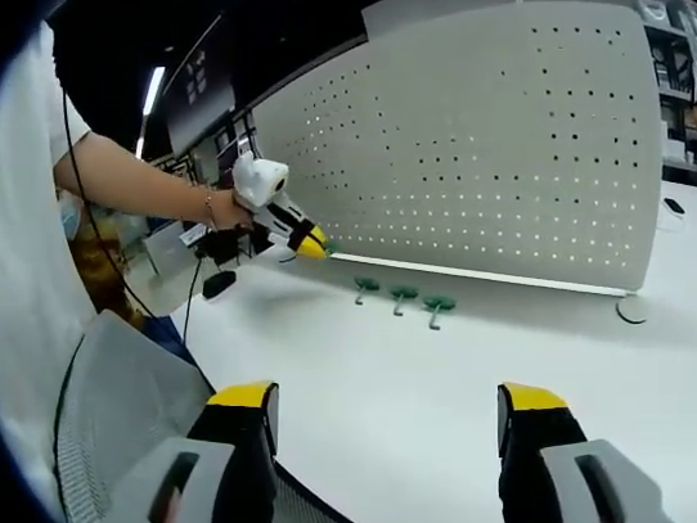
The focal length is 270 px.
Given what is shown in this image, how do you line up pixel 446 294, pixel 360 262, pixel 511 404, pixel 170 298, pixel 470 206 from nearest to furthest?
pixel 511 404 → pixel 470 206 → pixel 446 294 → pixel 360 262 → pixel 170 298

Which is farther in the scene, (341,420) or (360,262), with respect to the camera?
(360,262)

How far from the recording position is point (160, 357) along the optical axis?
1.071 feet

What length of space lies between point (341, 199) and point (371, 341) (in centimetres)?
26.8

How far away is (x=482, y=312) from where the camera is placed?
30.8cm

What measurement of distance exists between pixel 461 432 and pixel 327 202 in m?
0.444

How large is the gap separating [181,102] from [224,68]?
0.350 meters

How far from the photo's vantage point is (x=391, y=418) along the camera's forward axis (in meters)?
0.222

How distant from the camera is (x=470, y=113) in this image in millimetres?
268

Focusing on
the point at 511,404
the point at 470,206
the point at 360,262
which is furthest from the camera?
the point at 360,262

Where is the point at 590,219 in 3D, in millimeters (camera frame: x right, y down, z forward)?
(281, -51, 222)

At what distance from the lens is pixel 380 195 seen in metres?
0.426

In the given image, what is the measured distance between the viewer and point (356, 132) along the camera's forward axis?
392 millimetres

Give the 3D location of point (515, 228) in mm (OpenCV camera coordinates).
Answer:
(213, -44, 301)

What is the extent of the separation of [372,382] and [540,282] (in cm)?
26.2

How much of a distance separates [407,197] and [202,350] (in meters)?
0.422

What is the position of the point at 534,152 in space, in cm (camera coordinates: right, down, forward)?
(20.8, -12.7, 23.9)

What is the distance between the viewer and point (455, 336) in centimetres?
29.0

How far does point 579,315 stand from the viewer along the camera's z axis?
0.235m

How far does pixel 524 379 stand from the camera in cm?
20.5

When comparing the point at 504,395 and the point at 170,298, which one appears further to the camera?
the point at 170,298

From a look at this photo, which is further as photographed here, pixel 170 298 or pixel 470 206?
pixel 170 298

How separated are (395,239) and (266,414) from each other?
39.3cm
